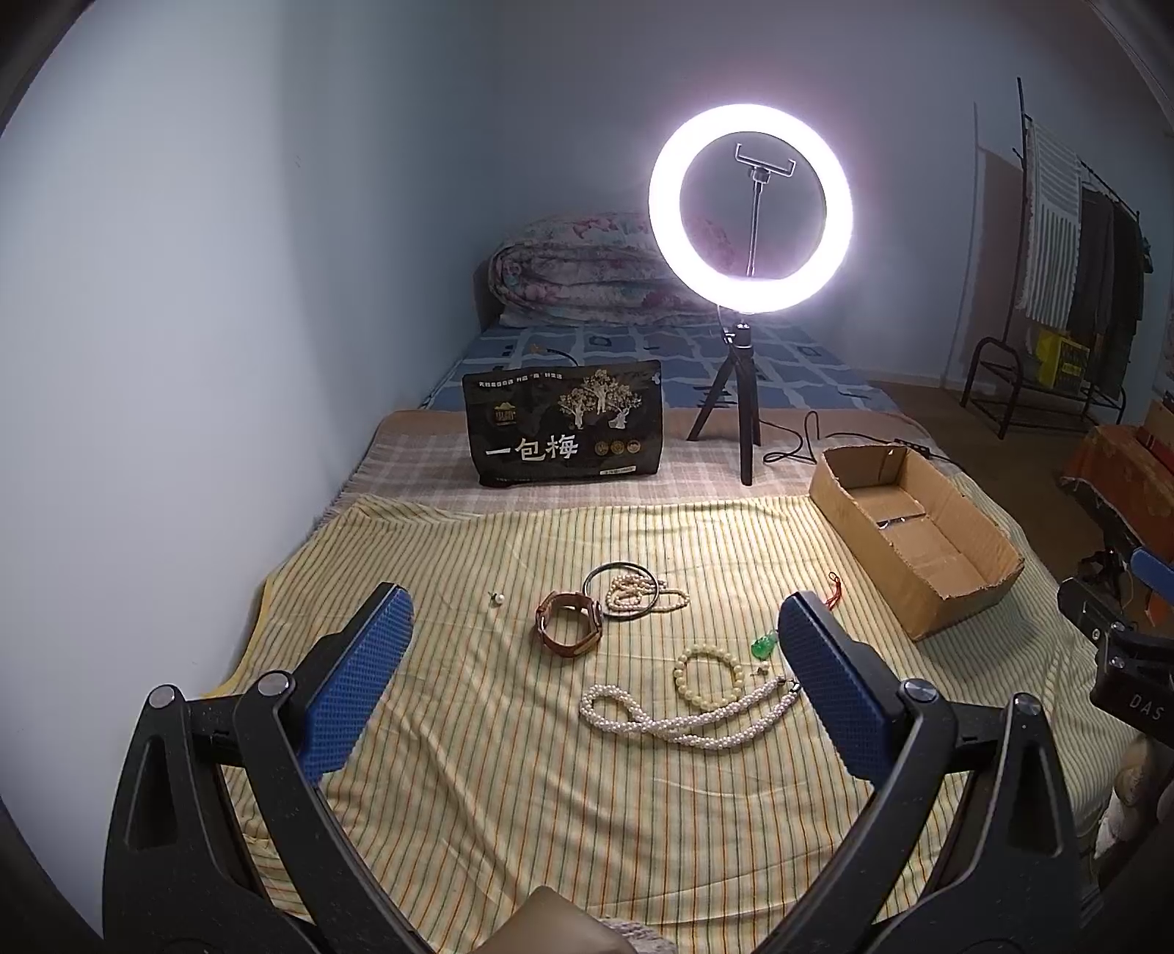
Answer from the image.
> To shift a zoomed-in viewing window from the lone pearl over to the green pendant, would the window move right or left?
right
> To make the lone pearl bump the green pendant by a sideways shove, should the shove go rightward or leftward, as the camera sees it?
rightward
